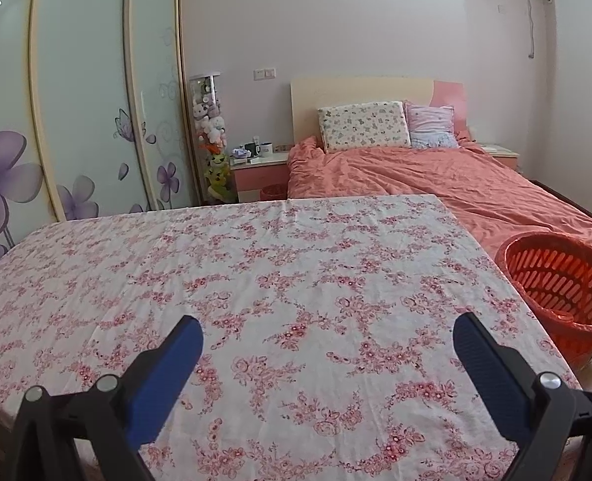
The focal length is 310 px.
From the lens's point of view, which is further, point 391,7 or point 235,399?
point 391,7

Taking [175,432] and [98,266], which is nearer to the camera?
[175,432]

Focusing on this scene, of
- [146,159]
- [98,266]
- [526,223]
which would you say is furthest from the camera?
[146,159]

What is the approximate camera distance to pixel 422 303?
33.0cm

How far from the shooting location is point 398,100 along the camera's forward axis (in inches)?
82.92

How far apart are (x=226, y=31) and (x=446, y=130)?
192.0cm

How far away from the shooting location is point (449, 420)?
195mm

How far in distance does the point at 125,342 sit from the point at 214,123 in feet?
6.937

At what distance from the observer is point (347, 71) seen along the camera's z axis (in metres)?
2.108

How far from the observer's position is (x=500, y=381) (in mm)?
69

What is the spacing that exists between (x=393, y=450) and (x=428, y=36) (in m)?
2.730

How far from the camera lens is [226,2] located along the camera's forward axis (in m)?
1.817

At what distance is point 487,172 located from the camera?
5.068 ft

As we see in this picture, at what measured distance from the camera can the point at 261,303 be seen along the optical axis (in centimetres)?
36.2

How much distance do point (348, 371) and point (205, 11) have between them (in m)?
2.619

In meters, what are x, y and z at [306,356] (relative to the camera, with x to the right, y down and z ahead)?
(0.009, 0.113, 0.284)

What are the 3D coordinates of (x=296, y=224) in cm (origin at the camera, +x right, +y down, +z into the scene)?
(0.1, -2.8, 53.9)

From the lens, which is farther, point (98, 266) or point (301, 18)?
point (301, 18)

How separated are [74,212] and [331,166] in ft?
4.573

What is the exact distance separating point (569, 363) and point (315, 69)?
2390 millimetres

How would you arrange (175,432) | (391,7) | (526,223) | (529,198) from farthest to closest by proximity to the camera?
(391,7)
(529,198)
(526,223)
(175,432)

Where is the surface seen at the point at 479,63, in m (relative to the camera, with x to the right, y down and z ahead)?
(1.580, -1.579, 1.996)

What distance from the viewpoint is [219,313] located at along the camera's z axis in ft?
1.144
